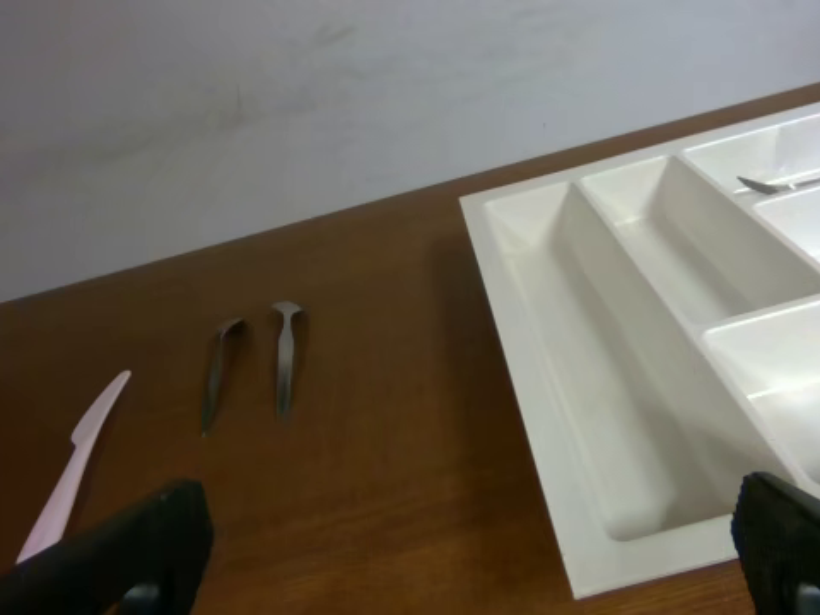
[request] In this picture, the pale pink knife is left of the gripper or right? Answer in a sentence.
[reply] That's left.
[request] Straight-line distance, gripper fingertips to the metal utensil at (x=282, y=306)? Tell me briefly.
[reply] 417 mm.
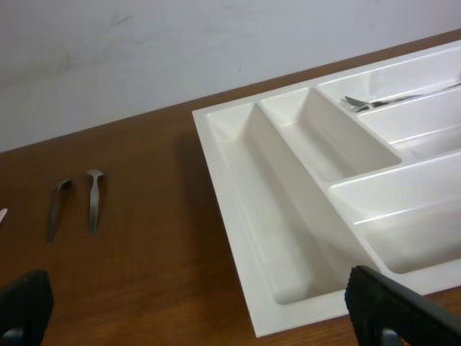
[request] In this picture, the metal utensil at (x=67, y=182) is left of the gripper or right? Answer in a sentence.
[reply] That's left.
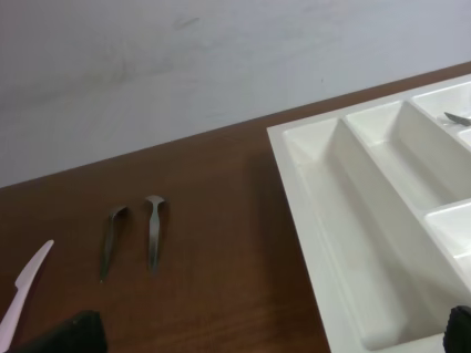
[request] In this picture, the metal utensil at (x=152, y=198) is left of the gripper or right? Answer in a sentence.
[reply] That's left.
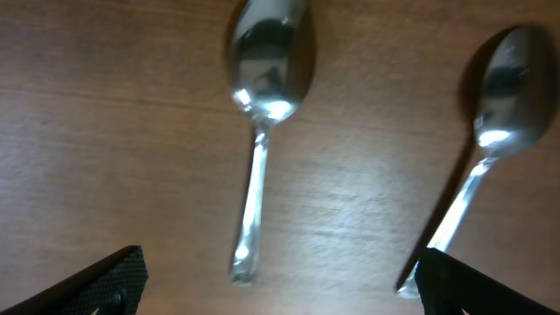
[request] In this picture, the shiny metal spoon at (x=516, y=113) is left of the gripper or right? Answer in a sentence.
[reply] That's right.
